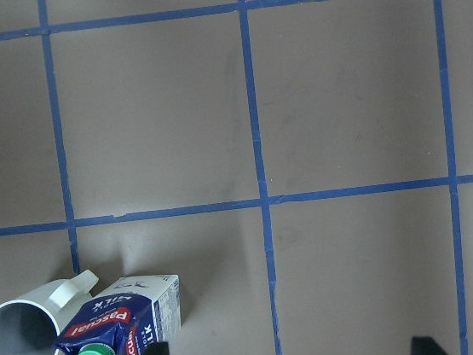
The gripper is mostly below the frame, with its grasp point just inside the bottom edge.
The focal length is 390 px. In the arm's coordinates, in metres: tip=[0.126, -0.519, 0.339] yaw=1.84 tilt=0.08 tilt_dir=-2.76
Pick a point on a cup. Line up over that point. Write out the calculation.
Cup: pixel (22, 328)
Where the gripper would land: (271, 247)
Error right in the image ≈ -0.292 m
Error up in the image ≈ -0.085 m
Image right, in the arm's axes = (cos(yaw), sin(yaw)) = (cos(1.84), sin(1.84)) = (-0.266, 0.964)
Image up, in the arm's axes = (-sin(yaw), cos(yaw)) = (-0.964, -0.266)
Move = error right × image right + error up × image up = -0.292 × (-0.266, 0.964) + (-0.085) × (-0.964, -0.266) = (0.160, -0.259) m
Target = tip + move = (0.126, -0.519) + (0.160, -0.259) = (0.286, -0.778) m
Distance to move = √(0.160² + (-0.259)²) = 0.304 m
Lined up to begin with (within 0.02 m)? 0.304 ≥ 0.02, so no
